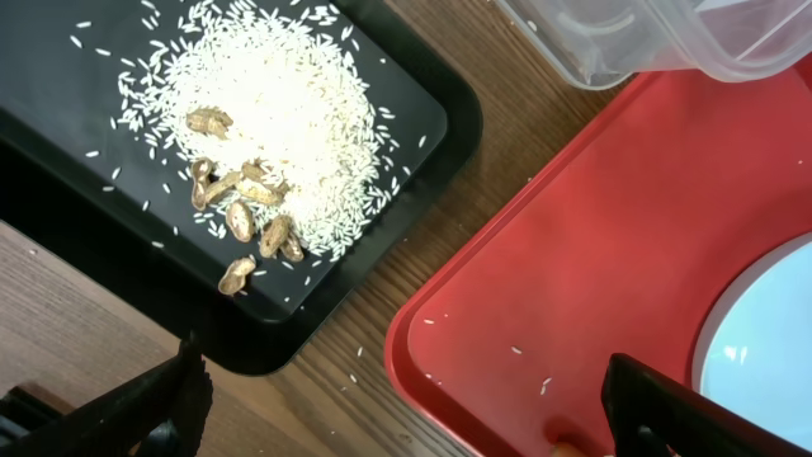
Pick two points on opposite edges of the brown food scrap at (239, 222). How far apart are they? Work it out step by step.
Real size ≈ 2.2 cm
Edge pixels: (239, 202), (239, 240)
Apparent size = 240 - 202 = 38 px
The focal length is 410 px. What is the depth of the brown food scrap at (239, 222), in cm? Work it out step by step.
Depth = focal length * real size / apparent size = 410 * 2.2 / 38 = 23.7 cm
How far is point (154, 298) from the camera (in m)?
0.215
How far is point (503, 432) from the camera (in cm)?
28.0
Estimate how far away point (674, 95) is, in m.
0.226
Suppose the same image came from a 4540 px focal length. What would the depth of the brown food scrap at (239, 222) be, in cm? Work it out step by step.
Depth = focal length * real size / apparent size = 4540 * 2.2 / 38 = 262.8 cm
